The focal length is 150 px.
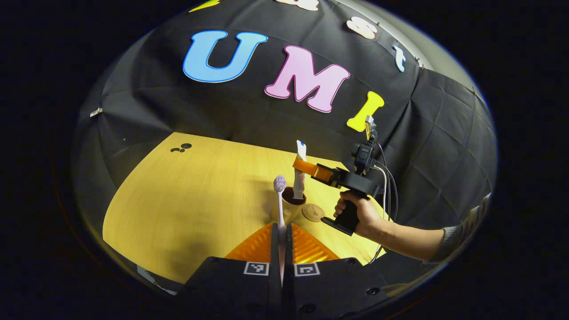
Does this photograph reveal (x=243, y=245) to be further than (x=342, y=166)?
No

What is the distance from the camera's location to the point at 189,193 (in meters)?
0.360

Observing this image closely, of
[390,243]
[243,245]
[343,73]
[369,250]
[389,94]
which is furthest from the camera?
[389,94]

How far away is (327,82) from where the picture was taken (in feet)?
1.786

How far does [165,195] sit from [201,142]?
373 millimetres

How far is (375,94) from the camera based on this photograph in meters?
0.618

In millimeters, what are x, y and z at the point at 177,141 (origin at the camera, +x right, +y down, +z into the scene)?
(-515, -123, 539)

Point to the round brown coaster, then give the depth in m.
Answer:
(313, 212), 0.472 m

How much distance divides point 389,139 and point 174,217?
1.306 m

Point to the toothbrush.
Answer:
(279,195)

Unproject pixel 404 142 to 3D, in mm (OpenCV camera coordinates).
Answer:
(921, -188, 792)

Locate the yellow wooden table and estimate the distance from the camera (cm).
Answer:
[191, 195], 35.9 cm

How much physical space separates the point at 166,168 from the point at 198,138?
11.32 inches

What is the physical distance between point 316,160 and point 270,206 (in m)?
0.509

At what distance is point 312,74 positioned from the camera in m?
0.510

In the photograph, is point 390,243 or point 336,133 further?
point 336,133

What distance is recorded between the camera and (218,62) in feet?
1.233

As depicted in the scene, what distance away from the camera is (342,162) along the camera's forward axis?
95.2 cm

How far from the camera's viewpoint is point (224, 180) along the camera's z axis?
46.9cm

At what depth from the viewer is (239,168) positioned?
1.818 feet

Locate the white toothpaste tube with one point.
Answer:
(299,175)
